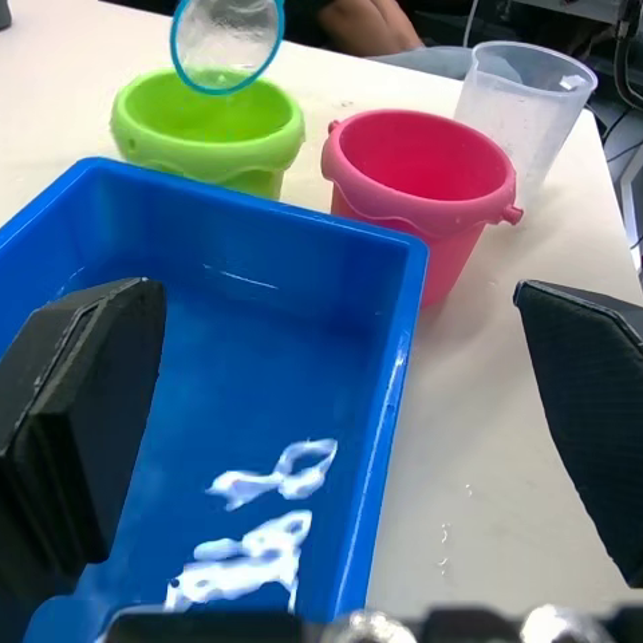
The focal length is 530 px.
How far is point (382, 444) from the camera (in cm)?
19.6
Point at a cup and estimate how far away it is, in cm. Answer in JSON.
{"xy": [524, 105], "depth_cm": 36.8}
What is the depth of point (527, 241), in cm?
44.0
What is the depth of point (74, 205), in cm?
28.0
